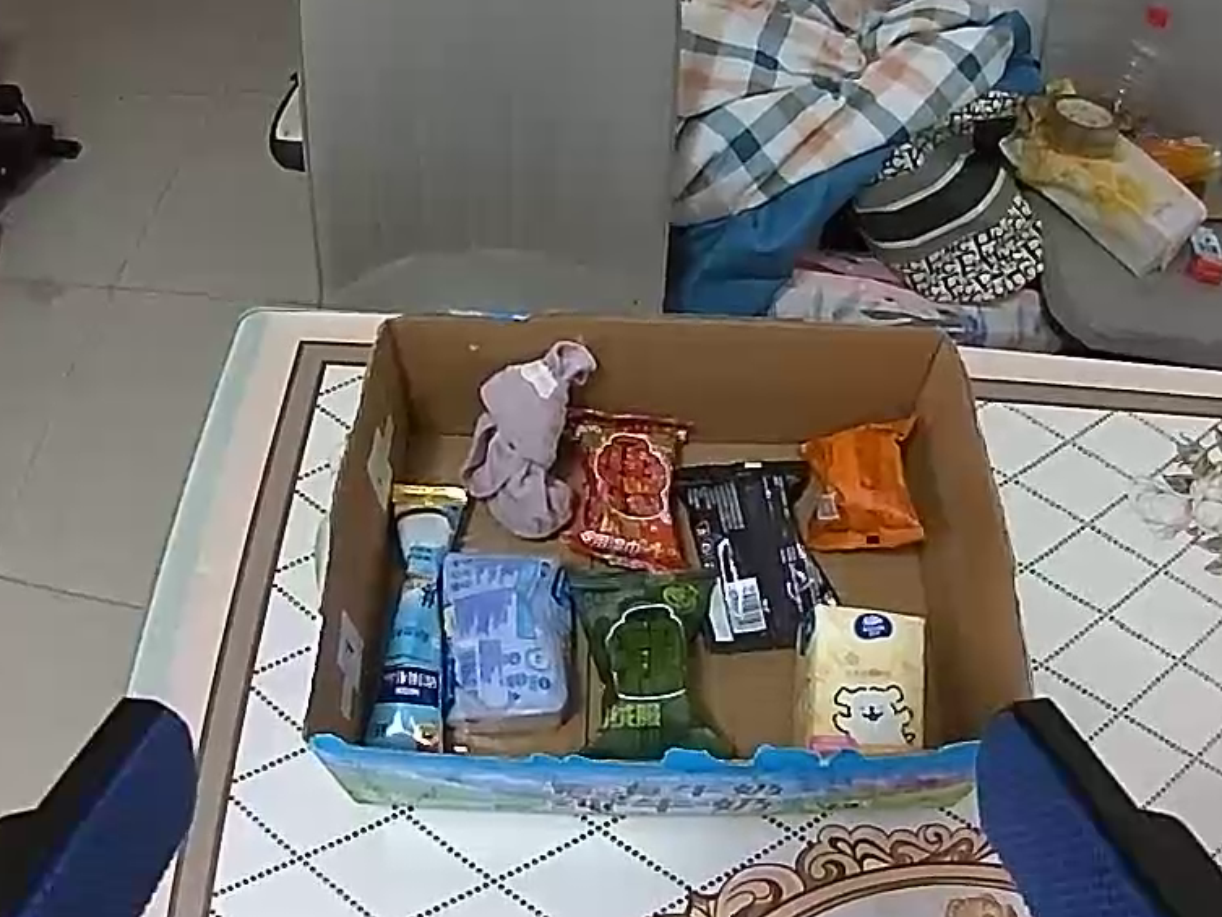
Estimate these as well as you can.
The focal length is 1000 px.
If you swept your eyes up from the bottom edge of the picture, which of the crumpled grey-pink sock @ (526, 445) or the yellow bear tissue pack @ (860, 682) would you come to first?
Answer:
The yellow bear tissue pack
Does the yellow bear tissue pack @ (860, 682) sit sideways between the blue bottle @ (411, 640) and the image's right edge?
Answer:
Yes
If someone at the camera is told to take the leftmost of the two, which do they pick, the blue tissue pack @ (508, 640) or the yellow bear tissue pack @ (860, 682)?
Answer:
The blue tissue pack
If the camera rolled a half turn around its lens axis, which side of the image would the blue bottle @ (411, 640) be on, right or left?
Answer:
Right
